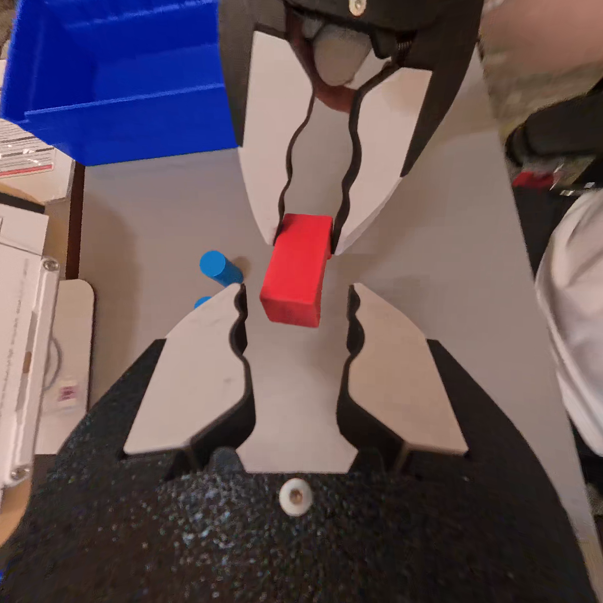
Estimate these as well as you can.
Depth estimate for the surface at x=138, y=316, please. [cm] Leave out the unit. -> 36.5
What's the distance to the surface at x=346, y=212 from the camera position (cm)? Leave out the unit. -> 15.2
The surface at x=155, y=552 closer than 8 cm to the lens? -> Yes.
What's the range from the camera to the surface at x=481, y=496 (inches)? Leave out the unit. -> 2.0
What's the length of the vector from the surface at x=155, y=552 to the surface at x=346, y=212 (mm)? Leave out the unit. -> 149
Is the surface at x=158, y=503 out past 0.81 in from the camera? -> Yes.
